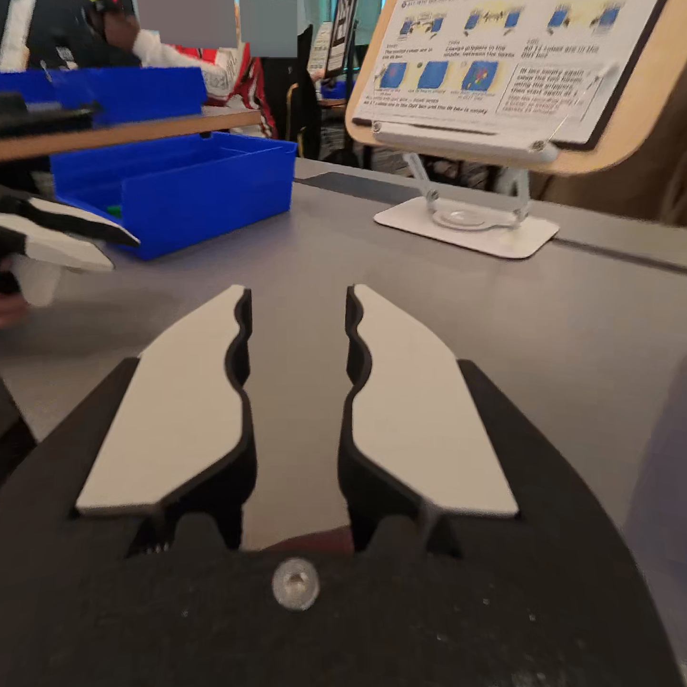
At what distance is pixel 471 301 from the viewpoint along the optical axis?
40.5 centimetres

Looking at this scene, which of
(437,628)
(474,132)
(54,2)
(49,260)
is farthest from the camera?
(54,2)

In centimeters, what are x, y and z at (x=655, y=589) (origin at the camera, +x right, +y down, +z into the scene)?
(14.1, 11.1, 20.2)

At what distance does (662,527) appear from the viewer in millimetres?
227

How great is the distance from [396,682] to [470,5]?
23.43 inches

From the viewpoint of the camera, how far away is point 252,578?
51 millimetres

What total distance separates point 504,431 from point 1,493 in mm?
90

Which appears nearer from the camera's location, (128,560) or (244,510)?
(128,560)

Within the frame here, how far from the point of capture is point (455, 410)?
8.4 centimetres

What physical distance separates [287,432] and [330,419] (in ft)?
0.101

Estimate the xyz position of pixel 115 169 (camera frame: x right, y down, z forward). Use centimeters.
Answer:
(-35.2, -26.8, 53.7)

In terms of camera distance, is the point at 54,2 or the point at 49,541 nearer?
the point at 49,541

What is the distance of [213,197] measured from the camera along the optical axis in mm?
477

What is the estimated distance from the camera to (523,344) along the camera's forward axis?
1.146ft

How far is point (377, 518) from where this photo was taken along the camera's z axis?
76mm

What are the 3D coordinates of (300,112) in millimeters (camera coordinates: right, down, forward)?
(-180, -951, 1498)

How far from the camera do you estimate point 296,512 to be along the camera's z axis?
0.213 m

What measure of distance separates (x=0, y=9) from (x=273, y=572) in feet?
14.376

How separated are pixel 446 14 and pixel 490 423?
1.828 ft

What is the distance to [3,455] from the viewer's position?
0.359m

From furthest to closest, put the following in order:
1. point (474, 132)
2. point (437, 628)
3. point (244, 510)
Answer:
point (474, 132), point (244, 510), point (437, 628)

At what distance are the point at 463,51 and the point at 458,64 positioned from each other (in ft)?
0.051

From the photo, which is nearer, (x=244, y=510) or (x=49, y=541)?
(x=49, y=541)
